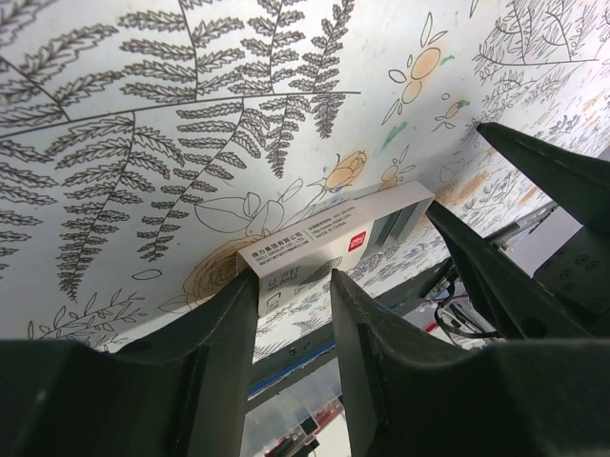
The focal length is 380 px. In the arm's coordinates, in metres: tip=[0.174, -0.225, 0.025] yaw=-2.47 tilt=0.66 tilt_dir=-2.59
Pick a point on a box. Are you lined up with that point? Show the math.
Box: at (293, 262)
Spot straight below the gripper: (294, 277)
Gap right in the image: about -0.003 m
Gap up in the image: about 0.017 m
Image right, in the arm's axes = (cos(yaw), sin(yaw)) = (cos(-2.47), sin(-2.47)) = (-0.783, -0.622)
Image up, in the arm's axes = (-sin(yaw), cos(yaw)) = (0.622, -0.783)
Move = gap right * image right + gap up * image up = -0.003 * (-0.783, -0.622) + 0.017 * (0.622, -0.783) = (0.013, -0.011) m
Goal = tip + move = (0.174, -0.225) + (0.013, -0.011) = (0.187, -0.236) m
Distance to move = sqrt(0.013^2 + (-0.011)^2) = 0.017 m
Lined up (within 0.02 m)? 0.017 < 0.02, so yes
